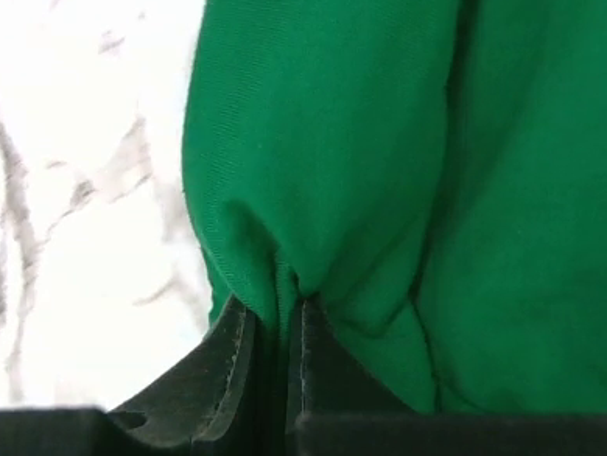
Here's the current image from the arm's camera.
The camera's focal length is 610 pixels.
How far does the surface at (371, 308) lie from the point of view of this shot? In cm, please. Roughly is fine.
Close to 14 centimeters.
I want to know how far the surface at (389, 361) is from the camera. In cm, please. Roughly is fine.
Approximately 15 centimeters.
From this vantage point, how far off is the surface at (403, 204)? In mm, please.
Depth: 138 millimeters.
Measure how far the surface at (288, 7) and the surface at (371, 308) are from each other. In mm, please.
roughly 69 millimeters
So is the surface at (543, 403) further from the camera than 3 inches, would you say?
yep
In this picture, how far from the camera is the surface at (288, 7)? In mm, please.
116 millimeters or so.
